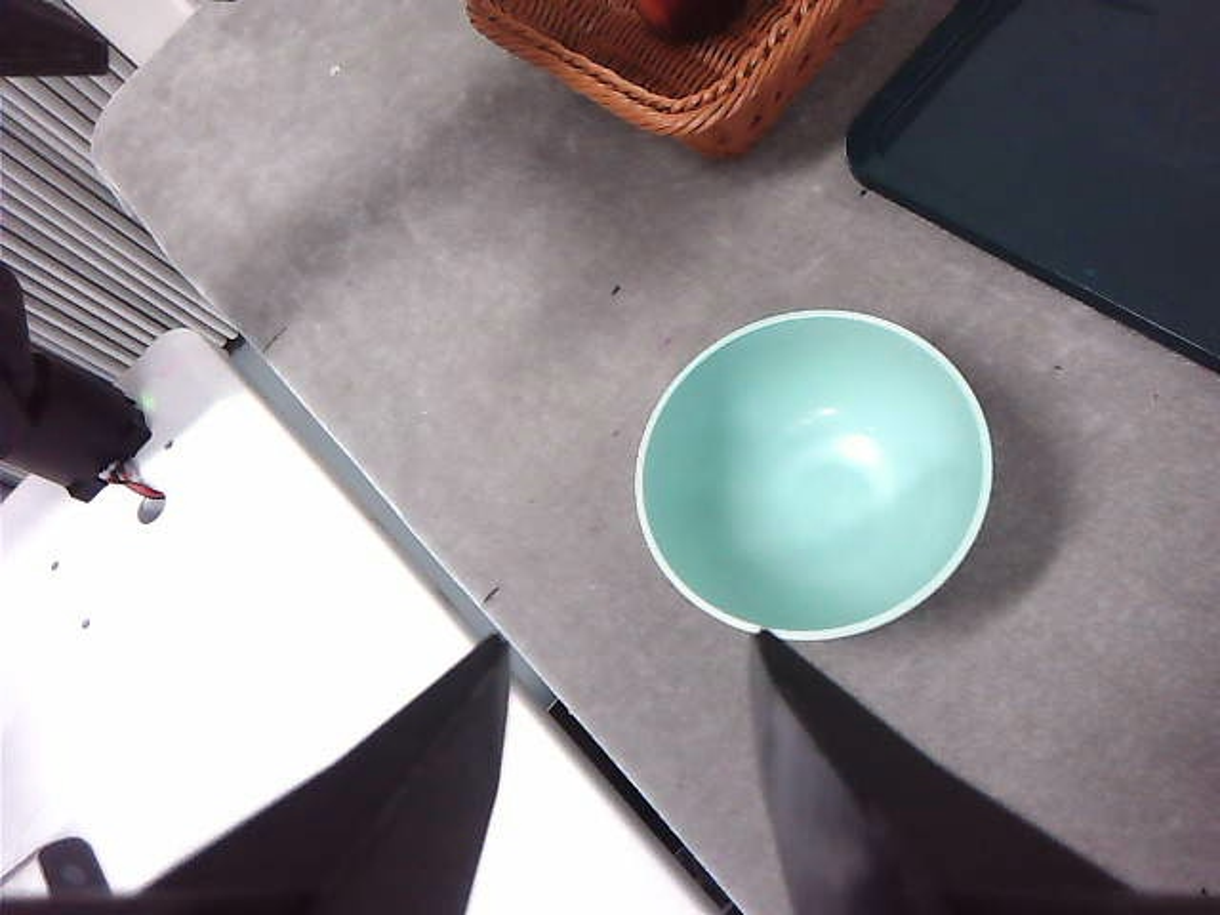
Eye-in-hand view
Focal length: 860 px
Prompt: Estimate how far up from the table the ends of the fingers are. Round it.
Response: ~0.21 metres

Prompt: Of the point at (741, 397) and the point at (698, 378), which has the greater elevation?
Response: The point at (698, 378)

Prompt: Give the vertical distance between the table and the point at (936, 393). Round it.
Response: ~0.05 metres

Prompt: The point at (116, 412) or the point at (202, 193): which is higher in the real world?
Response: The point at (116, 412)

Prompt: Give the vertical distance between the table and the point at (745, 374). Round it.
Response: ~0.04 metres

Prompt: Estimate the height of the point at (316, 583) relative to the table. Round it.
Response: ~0.00 metres

